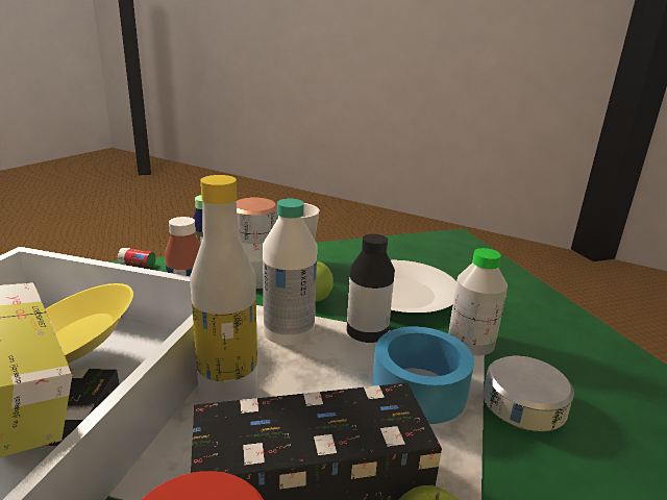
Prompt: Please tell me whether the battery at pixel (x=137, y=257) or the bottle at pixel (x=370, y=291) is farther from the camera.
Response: The battery

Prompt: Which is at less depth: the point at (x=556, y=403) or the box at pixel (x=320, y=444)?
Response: The box at pixel (x=320, y=444)

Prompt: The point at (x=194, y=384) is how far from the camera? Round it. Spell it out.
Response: Fifty-four centimetres

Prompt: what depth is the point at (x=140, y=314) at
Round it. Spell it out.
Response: Sixty-four centimetres

